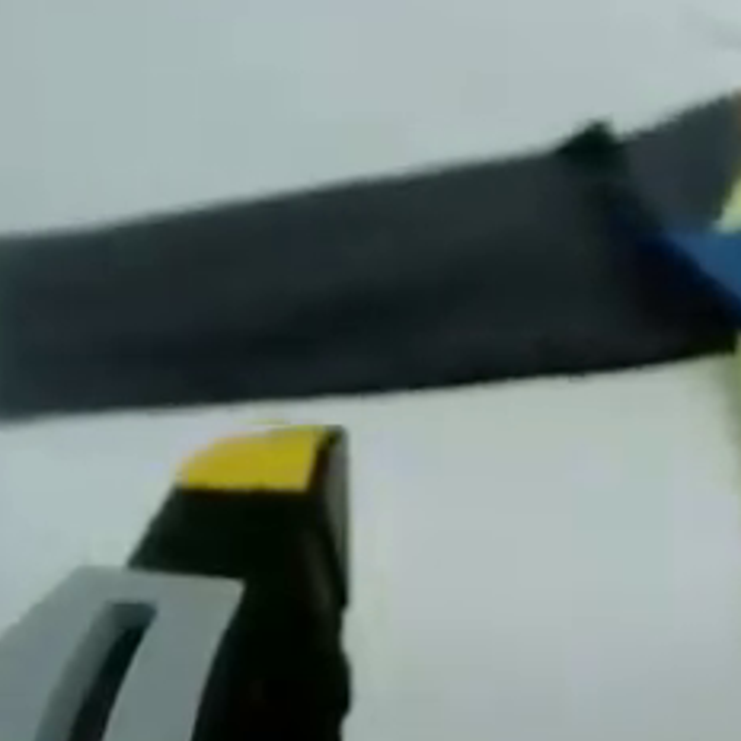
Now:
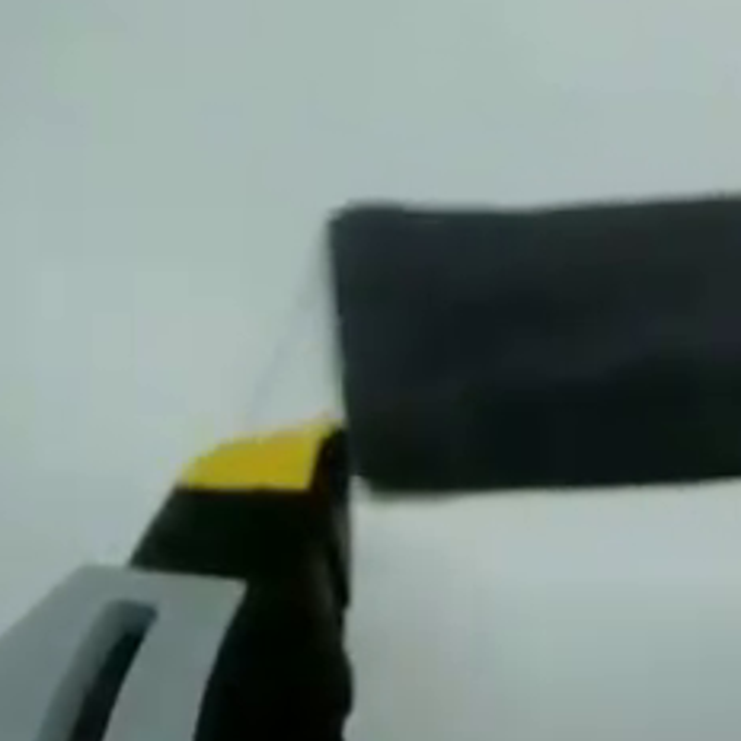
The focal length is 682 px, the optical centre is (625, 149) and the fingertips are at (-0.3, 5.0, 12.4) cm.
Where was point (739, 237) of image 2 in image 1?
[277, 229]
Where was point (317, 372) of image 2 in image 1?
out of view
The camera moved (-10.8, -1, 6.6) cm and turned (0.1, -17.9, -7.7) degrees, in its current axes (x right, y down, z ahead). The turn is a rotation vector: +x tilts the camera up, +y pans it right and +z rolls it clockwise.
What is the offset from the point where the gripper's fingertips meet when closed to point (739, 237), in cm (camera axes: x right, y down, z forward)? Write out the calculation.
Same point in image 1: (277, 229)
Lens distortion: too large to triangulate
Depth by eye ~ 22.2 cm
Right of the camera = (x - centre x) * depth / focal length = (739 - 625) * 22.2 / 682 = 3.7 cm
Down from the camera = (y - centre y) * depth / focal length = (237 - 149) * 22.2 / 682 = 2.9 cm
From the fingertips = (right, down, depth) - fingertips = (3.7, 2.9, 22.2) - (-0.3, 5.0, 12.4) = (4.0, -2.1, 9.8) cm
Between the fingers? no
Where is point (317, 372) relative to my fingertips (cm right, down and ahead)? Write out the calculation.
Same point in image 1: out of view, so can't triangulate
Depth by eye ~ 14.9 cm
Right of the camera ~ -7.6 cm
Down from the camera ~ 5.5 cm
From the fingertips = (right, down, depth) - fingertips = (-7.6, 5.5, 14.9) - (-0.3, 5.0, 12.4) = (-7.3, 0.5, 2.5) cm
Between the fingers? no
